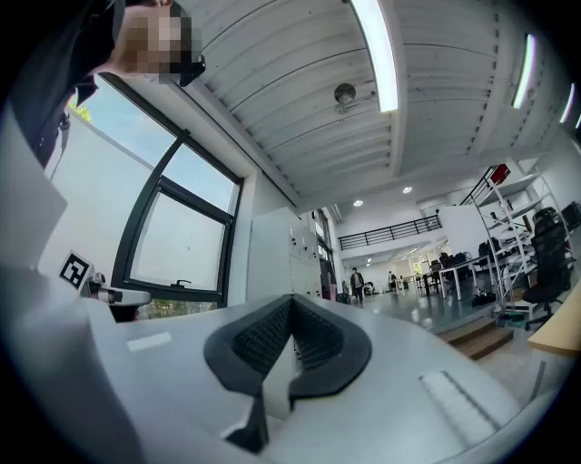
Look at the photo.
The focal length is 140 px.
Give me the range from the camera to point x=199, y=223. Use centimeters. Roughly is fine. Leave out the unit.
115
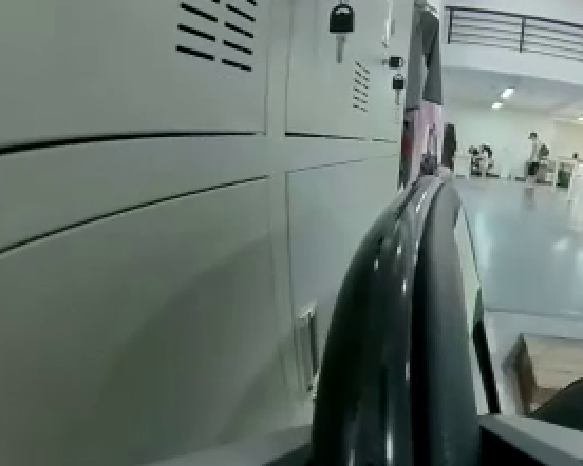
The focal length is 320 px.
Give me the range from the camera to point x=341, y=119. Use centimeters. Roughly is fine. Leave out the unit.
36
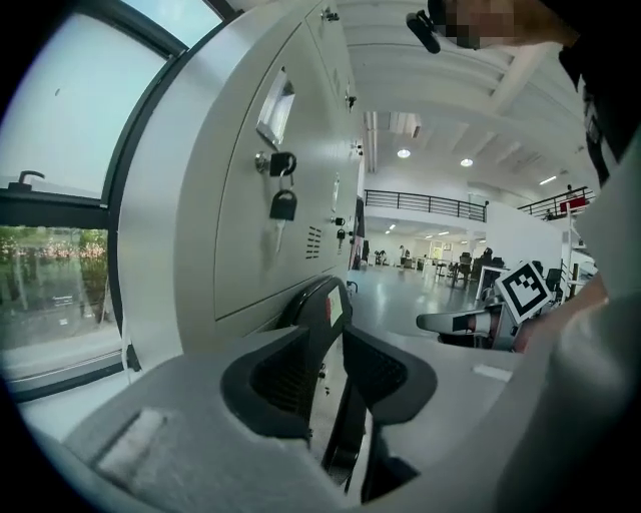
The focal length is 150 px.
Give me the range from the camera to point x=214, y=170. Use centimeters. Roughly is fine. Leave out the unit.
8
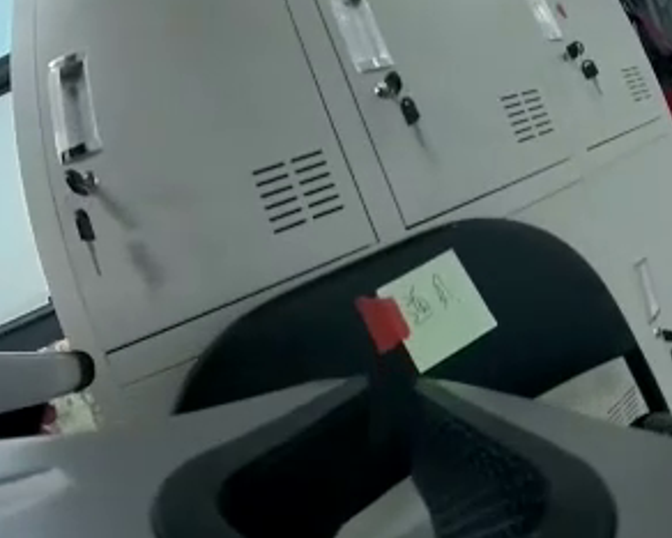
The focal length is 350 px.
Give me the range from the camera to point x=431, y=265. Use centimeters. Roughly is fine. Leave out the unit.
28
